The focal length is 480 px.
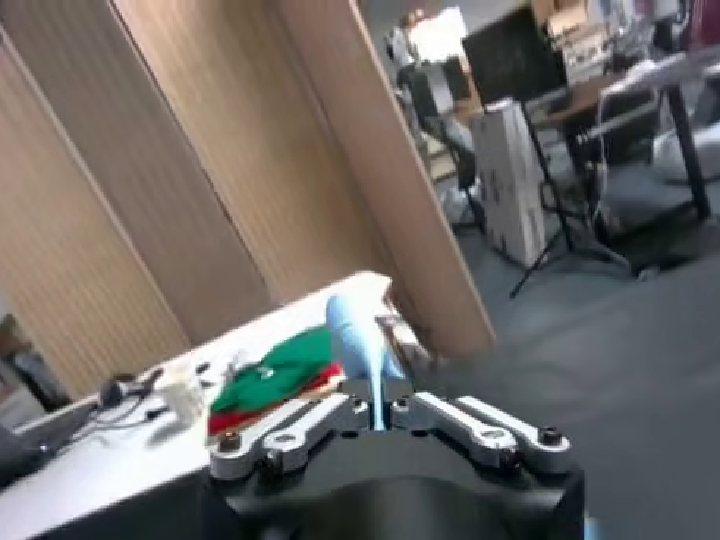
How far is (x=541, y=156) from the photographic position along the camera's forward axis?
7.246 feet

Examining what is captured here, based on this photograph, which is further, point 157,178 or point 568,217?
point 568,217

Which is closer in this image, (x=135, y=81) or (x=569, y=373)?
(x=569, y=373)

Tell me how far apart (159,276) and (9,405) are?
1626 millimetres

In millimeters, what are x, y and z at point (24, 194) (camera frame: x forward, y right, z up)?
(1749, -1239, 278)

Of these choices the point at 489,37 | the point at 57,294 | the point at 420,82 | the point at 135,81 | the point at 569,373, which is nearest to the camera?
the point at 569,373

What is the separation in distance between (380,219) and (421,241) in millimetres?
275

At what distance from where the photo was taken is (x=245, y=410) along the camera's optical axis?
733 mm

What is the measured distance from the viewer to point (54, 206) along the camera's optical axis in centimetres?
179.8

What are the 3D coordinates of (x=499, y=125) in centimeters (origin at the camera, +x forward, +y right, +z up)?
(242.8, 70.0, 72.6)

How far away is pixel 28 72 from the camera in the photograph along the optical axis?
1723mm

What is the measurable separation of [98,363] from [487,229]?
7.989 feet

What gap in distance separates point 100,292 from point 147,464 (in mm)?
1325

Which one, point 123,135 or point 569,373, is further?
point 123,135

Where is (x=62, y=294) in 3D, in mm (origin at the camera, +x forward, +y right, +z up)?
(1831, -1148, -93)

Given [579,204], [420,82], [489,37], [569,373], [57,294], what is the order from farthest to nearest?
[420,82] → [579,204] → [489,37] → [57,294] → [569,373]

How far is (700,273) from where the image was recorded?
0.572 meters

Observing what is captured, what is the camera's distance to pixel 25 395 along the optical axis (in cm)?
283.0

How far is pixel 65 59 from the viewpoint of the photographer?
164.1cm

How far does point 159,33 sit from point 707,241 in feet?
7.529

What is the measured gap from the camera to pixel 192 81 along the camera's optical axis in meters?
1.593

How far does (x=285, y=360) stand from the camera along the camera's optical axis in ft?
2.603

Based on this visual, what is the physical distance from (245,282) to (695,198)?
2115 millimetres
